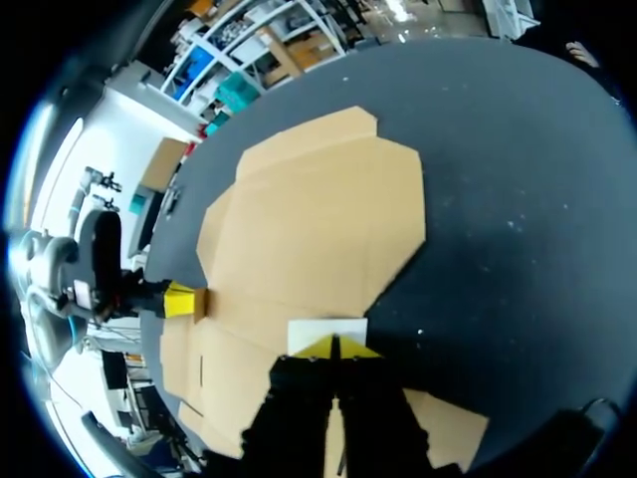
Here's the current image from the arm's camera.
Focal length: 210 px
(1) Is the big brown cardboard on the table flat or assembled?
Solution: Flat
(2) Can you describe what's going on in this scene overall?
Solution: A sheet of cut cardboard lies on a dark, round-edged tabletop, with a black gripper with yellow tips reaching in from the bottom of the view near a small white piece. Another dark arm with a yellow tip reaches in from the left. Cluttered shelves and what looks like a workshop or lab are in the background.
(3) For the point at [282, 185] and the box @ [318, 220], how much farther from the camera is the first?
Solution: Just about 35mm.
(4) Check whether the distance from the camera to the point at [281, 379] is below 90mm.
Solution: Yes.
